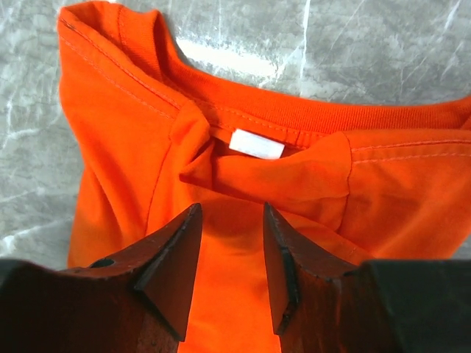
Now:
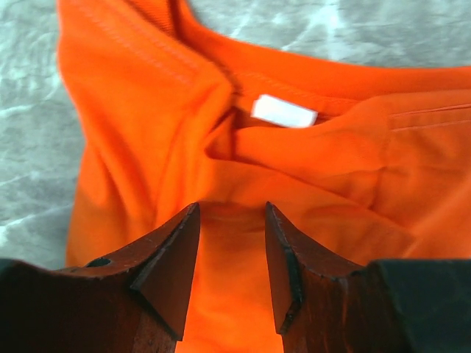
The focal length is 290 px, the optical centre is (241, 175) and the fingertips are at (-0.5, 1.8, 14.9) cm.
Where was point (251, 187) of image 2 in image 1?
[230, 210]
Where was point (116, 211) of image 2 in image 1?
[110, 227]
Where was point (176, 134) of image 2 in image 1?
[162, 161]
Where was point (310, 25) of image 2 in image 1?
[282, 65]
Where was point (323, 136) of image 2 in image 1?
[293, 166]
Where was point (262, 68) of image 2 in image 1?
[239, 104]
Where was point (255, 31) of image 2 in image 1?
[233, 70]
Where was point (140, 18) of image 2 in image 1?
[129, 63]
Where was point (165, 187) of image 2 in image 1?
[154, 206]
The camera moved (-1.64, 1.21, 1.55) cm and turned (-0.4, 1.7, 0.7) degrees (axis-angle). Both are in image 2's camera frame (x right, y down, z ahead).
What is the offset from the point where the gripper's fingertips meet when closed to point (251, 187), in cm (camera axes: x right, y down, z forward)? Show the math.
In image 1: (230, 210)
Lens distortion: small
Corrected for the turn = (230, 210) rotated by (0.4, -1.7, -0.7) degrees = (222, 208)
Shift in x = 222 - 251 = -29 px
Pixels from centre = 222 - 241 = -19 px
Depth = (focal length × move right - pixels from centre × move ahead) / shift = (290 × (-1.64) - (-19) × 1.55) / (-29) = (-475.6 - (-29.45)) / (-29) = -446.15 / (-29) = 15.4 cm
Right of the camera = (x - centre x) × depth / focal length = (251 - 241) × 15.4 / 290 = 0.5 cm
Down from the camera = (y - centre y) × depth / focal length = (187 - 175) × 15.4 / 290 = 0.6 cm
From the fingertips = (right, down, depth) - fingertips = (0.5, 0.6, 15.4) - (-0.5, 1.8, 14.9) = (1.0, -1.2, 0.5) cm
Between the fingers? maybe
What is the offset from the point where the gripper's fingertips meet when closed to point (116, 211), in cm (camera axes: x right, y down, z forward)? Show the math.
In image 1: (110, 227)
Lens distortion: small
Corrected for the turn = (110, 227) rotated by (0.4, -1.7, -0.7) degrees = (100, 227)
Shift in x = 100 - 116 = -16 px
Pixels from centre = 100 - 241 = -141 px
Depth = (focal length × move right - pixels from centre × move ahead) / shift = (290 × (-1.64) - (-141) × 1.55) / (-16) = (-475.6 - (-218.55)) / (-16) = -257.05 / (-16) = 16.1 cm
Right of the camera = (x - centre x) × depth / focal length = (116 - 241) × 16.1 / 290 = -6.9 cm
Down from the camera = (y - centre y) × depth / focal length = (211 - 175) × 16.1 / 290 = 2.0 cm
From the fingertips = (right, down, depth) - fingertips = (-6.9, 2.0, 16.1) - (-0.5, 1.8, 14.9) = (-6.4, 0.2, 1.2) cm
Between the fingers? no
